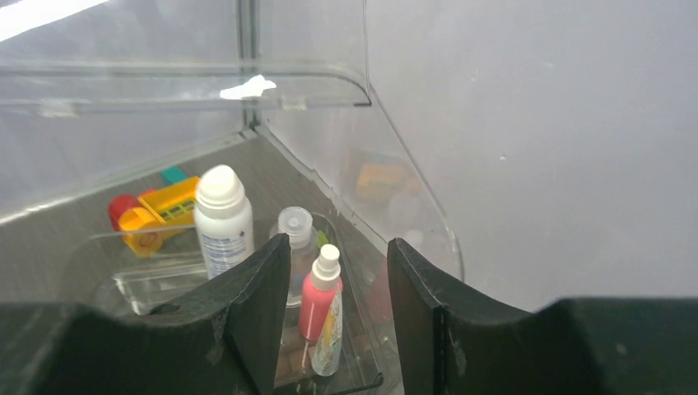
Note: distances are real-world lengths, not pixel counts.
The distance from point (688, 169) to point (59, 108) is 17 in.
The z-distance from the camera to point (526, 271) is 16 in.
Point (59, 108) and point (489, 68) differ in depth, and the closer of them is point (59, 108).
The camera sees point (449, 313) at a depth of 3 in.
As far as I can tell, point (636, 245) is 12 in from the camera.
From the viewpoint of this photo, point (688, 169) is 10 in away.
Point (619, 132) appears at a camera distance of 11 in.
